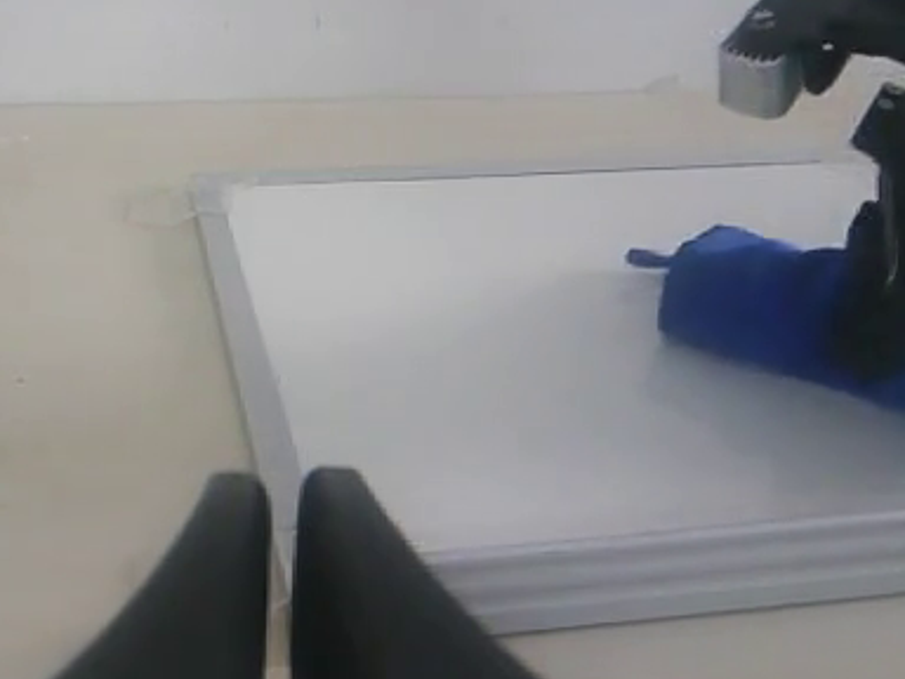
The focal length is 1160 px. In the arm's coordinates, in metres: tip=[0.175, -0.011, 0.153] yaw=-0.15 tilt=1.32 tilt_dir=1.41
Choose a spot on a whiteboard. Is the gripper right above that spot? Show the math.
Whiteboard: at (481, 376)
Where the gripper would land: below the picture
Offset right in the picture ≈ 0.083 m
Offset up in the picture ≈ 0.269 m
Picture right, in the arm's axes = (cos(yaw), sin(yaw)) = (cos(-0.15), sin(-0.15)) = (0.989, -0.149)
Picture up, in the arm's axes = (-sin(yaw), cos(yaw)) = (0.149, 0.989)
Move = offset right * picture right + offset up * picture up = 0.083 * (0.989, -0.149) + 0.269 * (0.149, 0.989) = (0.122, 0.254) m
Goal = tip + move = (0.175, -0.011) + (0.122, 0.254) = (0.297, 0.243) m
Distance to move = sqrt(0.122^2 + 0.254^2) = 0.282 m
Lined up (within 0.02 m)? 0.282 >= 0.02, so no
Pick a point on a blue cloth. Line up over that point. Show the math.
Blue cloth: at (774, 317)
Where the gripper would land: below the picture
Offset right in the picture ≈ 0.192 m
Offset up in the picture ≈ 0.281 m
Picture right, in the arm's axes = (cos(yaw), sin(yaw)) = (cos(-0.15), sin(-0.15)) = (0.989, -0.149)
Picture up, in the arm's axes = (-sin(yaw), cos(yaw)) = (0.149, 0.989)
Move = offset right * picture right + offset up * picture up = 0.192 * (0.989, -0.149) + 0.281 * (0.149, 0.989) = (0.232, 0.249) m
Goal = tip + move = (0.175, -0.011) + (0.232, 0.249) = (0.407, 0.238) m
Distance to move = sqrt(0.232^2 + 0.249^2) = 0.340 m
Lined up before the move (within 0.02 m)? 0.340 >= 0.02, so no
